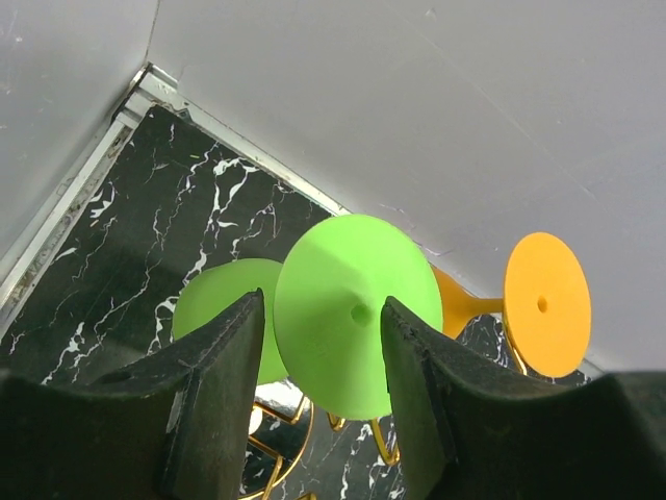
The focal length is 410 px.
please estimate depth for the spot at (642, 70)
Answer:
28.2cm.
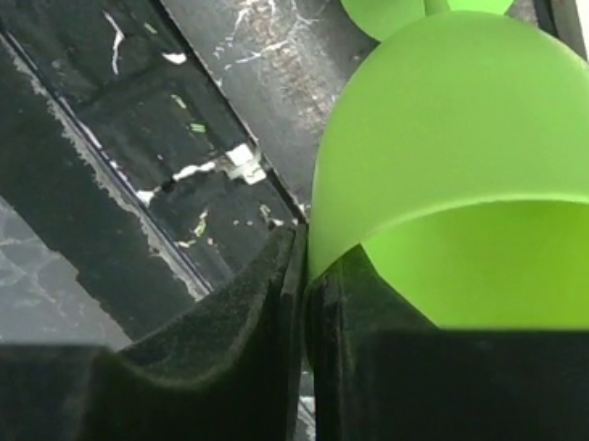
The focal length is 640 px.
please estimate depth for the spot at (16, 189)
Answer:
31.1cm.
